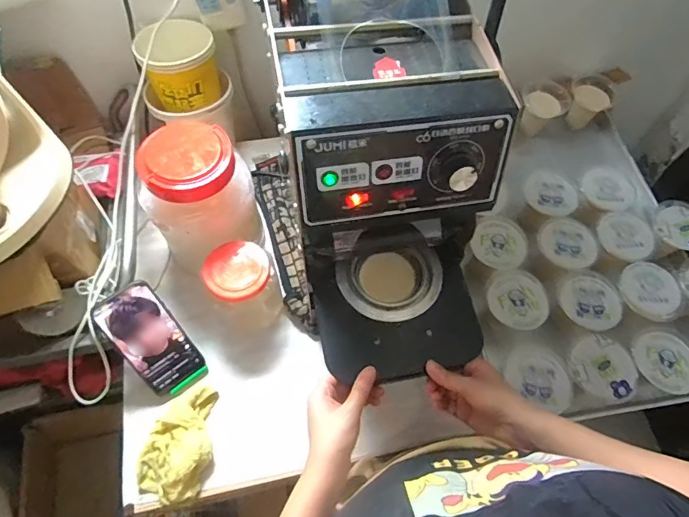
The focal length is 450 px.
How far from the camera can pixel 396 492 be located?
364mm

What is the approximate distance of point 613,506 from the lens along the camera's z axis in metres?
0.265

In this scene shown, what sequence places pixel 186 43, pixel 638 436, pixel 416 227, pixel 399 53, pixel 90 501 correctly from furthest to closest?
pixel 638 436, pixel 90 501, pixel 186 43, pixel 416 227, pixel 399 53

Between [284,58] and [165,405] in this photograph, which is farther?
[165,405]

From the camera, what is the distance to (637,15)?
1.204 m

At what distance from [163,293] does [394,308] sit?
342 mm

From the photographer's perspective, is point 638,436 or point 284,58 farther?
point 638,436

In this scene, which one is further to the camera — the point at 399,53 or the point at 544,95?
the point at 544,95

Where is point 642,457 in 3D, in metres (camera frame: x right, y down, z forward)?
(0.275, 0.183, 0.411)

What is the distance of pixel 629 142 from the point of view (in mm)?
1293

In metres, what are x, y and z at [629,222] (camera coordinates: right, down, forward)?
(0.460, -0.058, 0.720)

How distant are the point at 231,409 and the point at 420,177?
442 mm

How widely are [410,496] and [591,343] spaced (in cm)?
40.7

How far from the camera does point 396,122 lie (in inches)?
15.21

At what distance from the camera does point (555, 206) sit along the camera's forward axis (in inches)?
28.79

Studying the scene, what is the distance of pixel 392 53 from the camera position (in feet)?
1.436

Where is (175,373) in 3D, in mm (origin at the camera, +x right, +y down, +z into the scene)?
(-235, 161, 640)

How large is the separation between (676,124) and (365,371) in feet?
3.949

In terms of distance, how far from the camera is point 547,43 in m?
1.513

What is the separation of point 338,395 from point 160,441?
0.934 feet

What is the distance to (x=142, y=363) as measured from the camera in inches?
24.58

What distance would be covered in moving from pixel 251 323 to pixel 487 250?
37.7cm

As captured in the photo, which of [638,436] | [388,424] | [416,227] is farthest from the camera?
[638,436]
